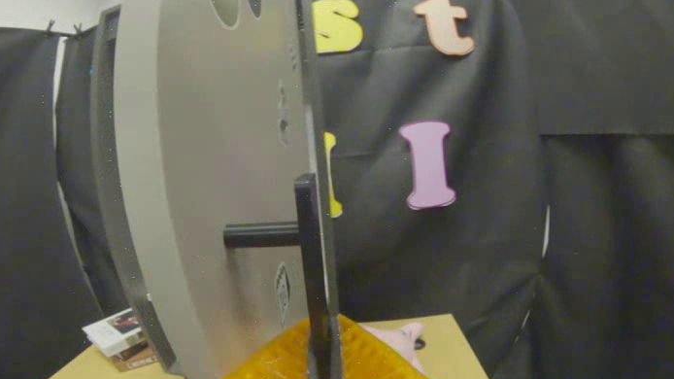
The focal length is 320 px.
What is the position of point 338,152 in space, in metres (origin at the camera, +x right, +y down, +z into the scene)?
(0.005, -0.130, 0.958)

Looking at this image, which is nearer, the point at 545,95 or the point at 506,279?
the point at 545,95

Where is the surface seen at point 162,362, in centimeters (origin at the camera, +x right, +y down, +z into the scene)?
(-35.6, 40.8, 49.0)

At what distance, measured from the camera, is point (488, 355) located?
108.0cm

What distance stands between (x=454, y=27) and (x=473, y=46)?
9.4 cm

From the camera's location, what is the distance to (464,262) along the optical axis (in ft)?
3.285

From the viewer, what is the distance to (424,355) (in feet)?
2.312

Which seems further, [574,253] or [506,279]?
[506,279]

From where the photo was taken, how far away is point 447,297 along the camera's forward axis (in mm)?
1025

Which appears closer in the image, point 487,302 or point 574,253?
point 574,253

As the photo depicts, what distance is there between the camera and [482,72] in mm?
907

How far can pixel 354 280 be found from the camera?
1004 mm

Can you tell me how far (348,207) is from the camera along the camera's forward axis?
3.190 ft

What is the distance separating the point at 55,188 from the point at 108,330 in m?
0.679

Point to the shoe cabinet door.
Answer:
(201, 165)

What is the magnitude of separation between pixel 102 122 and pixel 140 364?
2.364 feet

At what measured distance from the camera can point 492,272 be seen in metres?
1.003

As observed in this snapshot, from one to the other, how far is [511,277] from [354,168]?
28.73 inches
